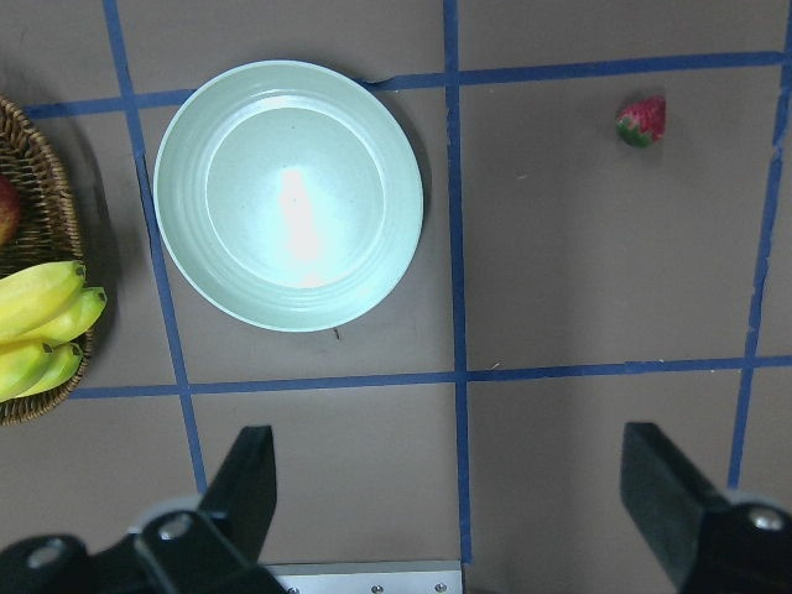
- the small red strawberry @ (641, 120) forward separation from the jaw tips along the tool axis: 11 in
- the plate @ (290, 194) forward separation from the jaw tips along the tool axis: 12 in
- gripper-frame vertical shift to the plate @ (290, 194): 2 in up
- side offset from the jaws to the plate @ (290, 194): 4 in left
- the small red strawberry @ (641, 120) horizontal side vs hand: Right
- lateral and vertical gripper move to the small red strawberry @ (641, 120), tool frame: 6 in right and 4 in up
